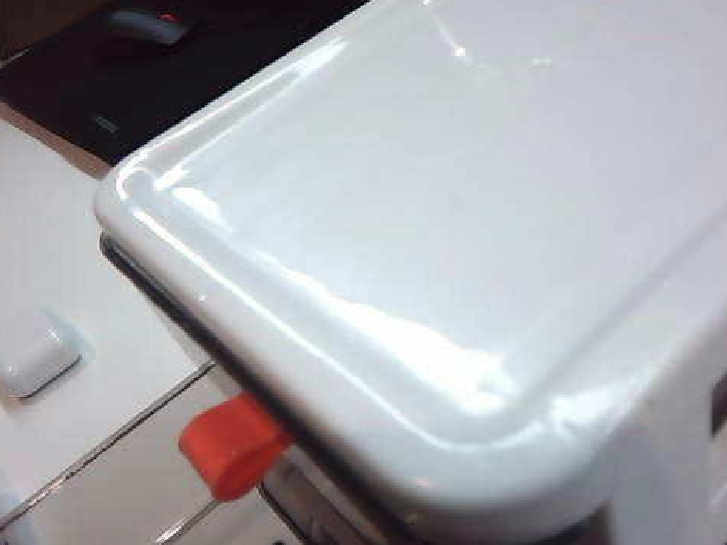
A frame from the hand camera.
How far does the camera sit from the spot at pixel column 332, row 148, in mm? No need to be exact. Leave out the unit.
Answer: 147
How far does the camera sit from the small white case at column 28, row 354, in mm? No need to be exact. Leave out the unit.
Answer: 369
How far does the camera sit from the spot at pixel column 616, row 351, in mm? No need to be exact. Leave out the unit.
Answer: 87
